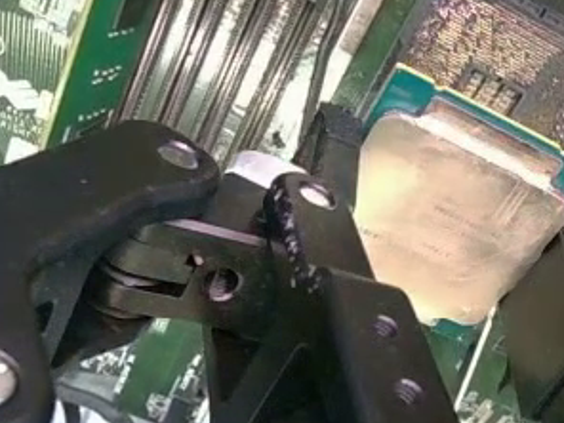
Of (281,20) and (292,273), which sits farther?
(281,20)

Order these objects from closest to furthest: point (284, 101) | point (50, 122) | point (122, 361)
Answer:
point (50, 122), point (284, 101), point (122, 361)

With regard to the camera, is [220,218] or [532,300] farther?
[532,300]

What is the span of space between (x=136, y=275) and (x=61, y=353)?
0.54 inches

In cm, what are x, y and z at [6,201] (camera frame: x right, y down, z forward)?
(-2.9, -0.1, 8.5)

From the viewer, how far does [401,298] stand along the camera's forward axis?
92 millimetres

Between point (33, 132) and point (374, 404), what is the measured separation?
0.156 meters

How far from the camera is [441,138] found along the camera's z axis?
0.436ft

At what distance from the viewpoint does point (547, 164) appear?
136mm

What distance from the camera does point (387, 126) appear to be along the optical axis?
133mm

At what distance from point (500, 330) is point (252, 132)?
0.091 meters

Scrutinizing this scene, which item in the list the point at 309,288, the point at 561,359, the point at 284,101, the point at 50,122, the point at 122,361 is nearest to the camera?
the point at 309,288

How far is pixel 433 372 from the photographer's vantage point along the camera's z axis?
0.265 feet

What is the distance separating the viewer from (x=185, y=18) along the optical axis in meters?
0.181

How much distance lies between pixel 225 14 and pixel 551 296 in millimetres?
98

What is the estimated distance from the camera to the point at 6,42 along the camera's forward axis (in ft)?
0.636

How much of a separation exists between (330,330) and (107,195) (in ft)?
0.104

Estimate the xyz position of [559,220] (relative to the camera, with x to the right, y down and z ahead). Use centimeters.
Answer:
(5.3, 0.2, 13.9)

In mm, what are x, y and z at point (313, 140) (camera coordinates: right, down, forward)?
(6, -13, 139)

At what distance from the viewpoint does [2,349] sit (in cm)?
6.7

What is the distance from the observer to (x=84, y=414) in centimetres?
27.2

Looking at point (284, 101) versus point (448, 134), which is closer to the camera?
point (448, 134)

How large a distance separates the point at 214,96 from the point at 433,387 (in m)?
0.124
